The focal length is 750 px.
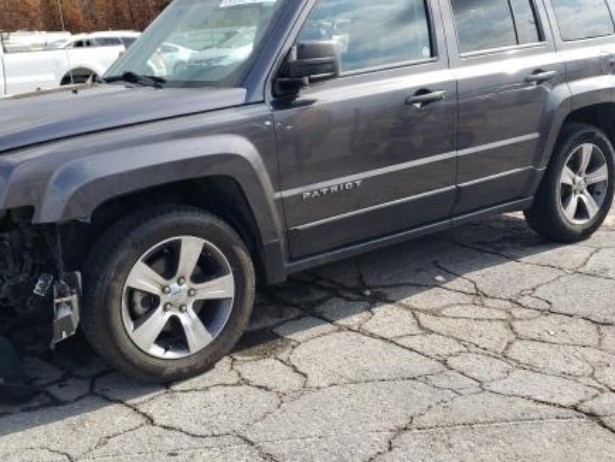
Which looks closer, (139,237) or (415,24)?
(139,237)

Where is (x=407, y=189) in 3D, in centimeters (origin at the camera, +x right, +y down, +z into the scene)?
(55, -23, 416)

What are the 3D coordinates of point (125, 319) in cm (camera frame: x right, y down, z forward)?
(-79, 38, 325)

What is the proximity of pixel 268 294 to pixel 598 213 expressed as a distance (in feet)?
8.01

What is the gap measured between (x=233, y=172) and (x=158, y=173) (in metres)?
0.37

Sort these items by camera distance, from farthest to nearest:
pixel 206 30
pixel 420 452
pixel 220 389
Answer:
1. pixel 206 30
2. pixel 220 389
3. pixel 420 452

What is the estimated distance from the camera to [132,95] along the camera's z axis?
369 centimetres

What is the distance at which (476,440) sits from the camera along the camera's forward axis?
2938mm

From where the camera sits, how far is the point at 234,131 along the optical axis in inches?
137

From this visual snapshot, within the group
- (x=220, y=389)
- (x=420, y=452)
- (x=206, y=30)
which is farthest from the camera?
(x=206, y=30)

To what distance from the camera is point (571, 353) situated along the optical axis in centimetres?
366

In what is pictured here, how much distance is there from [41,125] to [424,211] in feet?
7.09

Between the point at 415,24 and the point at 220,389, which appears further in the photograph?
the point at 415,24

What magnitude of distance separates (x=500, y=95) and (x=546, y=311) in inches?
50.9

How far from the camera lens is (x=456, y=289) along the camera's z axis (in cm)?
455

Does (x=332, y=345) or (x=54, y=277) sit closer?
(x=54, y=277)

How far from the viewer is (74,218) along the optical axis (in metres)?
3.02

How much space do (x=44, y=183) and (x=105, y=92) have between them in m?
1.03

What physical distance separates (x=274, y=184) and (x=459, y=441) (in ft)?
4.73

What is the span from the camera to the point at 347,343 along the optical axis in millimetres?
3857

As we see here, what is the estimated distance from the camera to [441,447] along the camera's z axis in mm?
2898

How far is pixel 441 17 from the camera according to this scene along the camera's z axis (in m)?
4.31

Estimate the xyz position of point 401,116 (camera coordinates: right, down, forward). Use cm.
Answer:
(51, -61, 404)
